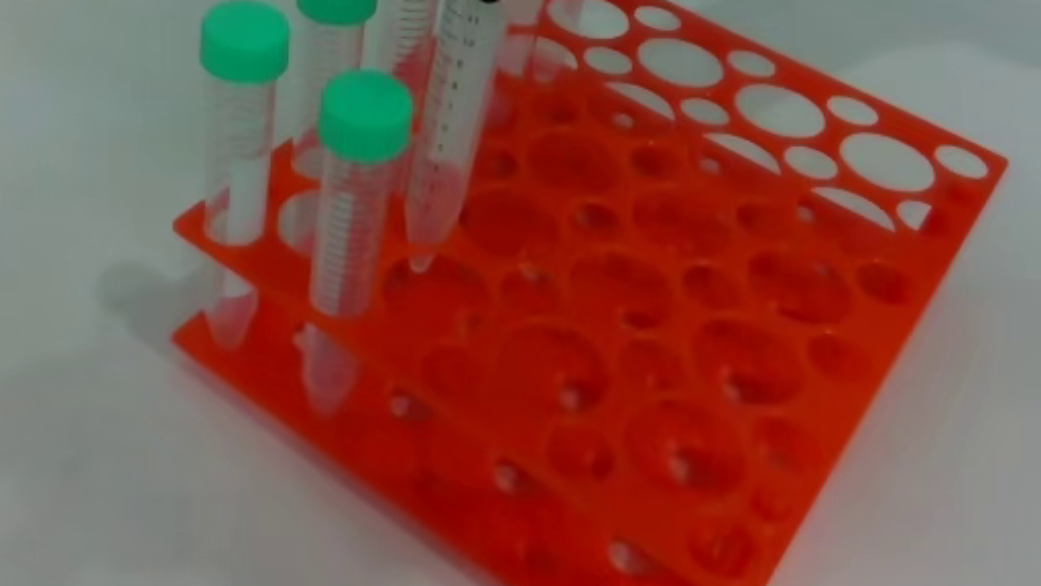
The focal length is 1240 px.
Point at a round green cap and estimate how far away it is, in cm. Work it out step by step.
Position in the image: (366, 106)
Endpoints: (320, 115), (411, 115)
Apparent size = 411 − 320 = 91 px
True size ≈ 2.0 cm
Distance = focal length × true size / apparent size = 1240 × 2.0 / 91 = 27.3 cm
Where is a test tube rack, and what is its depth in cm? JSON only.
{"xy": [617, 395], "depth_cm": 29.9}
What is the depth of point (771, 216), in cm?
37.7
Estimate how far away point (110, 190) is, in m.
0.40
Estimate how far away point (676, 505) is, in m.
0.28
